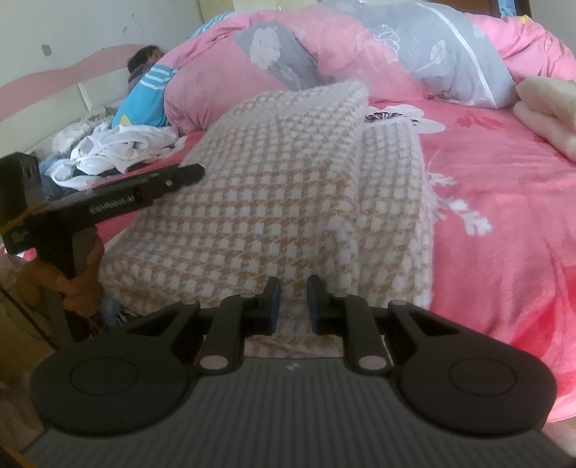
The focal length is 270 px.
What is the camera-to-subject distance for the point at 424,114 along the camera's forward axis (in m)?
0.500

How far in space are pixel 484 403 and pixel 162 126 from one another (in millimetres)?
905

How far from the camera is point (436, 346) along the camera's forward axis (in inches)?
2.25

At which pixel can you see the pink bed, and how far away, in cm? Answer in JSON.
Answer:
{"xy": [503, 216], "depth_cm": 18.9}

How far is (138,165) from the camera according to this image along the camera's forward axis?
58.3 centimetres

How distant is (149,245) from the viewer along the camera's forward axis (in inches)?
5.99

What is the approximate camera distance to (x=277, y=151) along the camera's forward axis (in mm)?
177

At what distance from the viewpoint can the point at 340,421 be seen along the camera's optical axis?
0.039 meters

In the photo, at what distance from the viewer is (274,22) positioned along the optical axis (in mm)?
583

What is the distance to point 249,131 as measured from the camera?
8.09 inches

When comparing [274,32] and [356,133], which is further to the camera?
[274,32]

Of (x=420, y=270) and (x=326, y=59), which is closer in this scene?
(x=420, y=270)

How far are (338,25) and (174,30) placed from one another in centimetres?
194.5

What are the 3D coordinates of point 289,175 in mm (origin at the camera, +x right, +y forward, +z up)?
(-3, 161, 31)

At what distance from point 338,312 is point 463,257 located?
0.135 metres

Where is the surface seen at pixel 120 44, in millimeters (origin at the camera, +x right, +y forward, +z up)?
(-1153, 1189, 1205)

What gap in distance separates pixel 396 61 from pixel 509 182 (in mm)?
400

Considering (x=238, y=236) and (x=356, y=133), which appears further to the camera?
(x=356, y=133)
